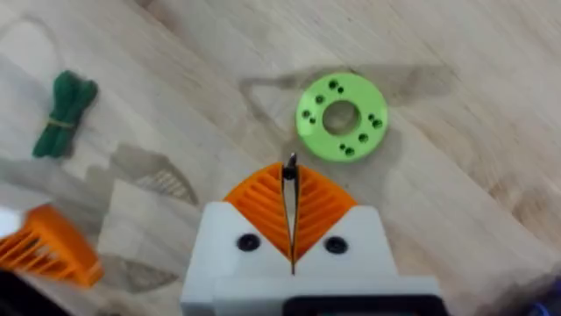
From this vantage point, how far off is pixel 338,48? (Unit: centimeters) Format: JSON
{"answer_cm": 31.5}

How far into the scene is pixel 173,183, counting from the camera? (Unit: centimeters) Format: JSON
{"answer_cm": 35.7}

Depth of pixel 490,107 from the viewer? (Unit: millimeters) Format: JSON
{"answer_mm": 320}

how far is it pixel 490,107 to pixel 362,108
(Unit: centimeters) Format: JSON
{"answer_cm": 13.2}

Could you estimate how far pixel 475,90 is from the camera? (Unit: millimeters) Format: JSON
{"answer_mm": 317}

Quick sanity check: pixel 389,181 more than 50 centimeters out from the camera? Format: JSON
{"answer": false}

